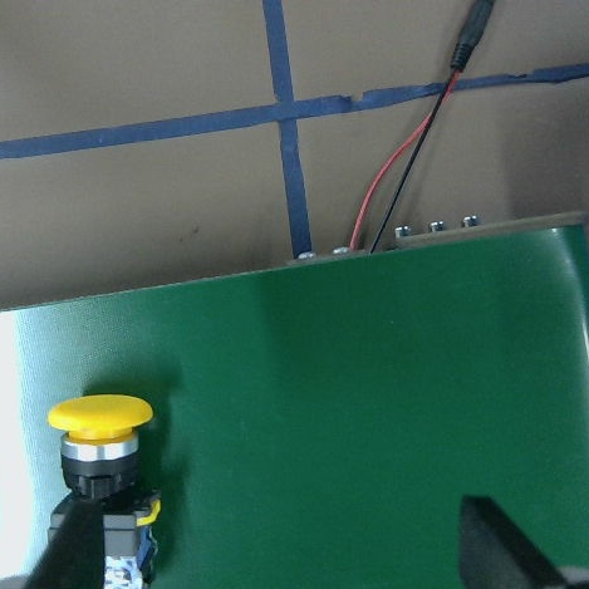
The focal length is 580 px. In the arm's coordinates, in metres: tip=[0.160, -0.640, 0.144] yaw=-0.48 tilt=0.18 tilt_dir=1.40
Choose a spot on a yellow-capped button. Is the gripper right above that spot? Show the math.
Yellow-capped button: pixel (94, 420)
Where the gripper would land: (275, 458)
Error right in the image ~ -0.071 m
Error up in the image ~ 0.018 m
Image right, in the arm's axes = (cos(yaw), sin(yaw)) = (cos(-0.48), sin(-0.48)) = (0.887, -0.462)
Image up, in the arm's axes = (-sin(yaw), cos(yaw)) = (0.462, 0.887)
Move = error right * image right + error up * image up = -0.071 * (0.887, -0.462) + 0.018 * (0.462, 0.887) = (-0.055, 0.049) m
Target = tip + move = (0.160, -0.640) + (-0.055, 0.049) = (0.105, -0.591) m
Length of the move = sqrt((-0.055)**2 + 0.049**2) = 0.074 m
Lined up (within 0.02 m)? 0.074 >= 0.02, so no
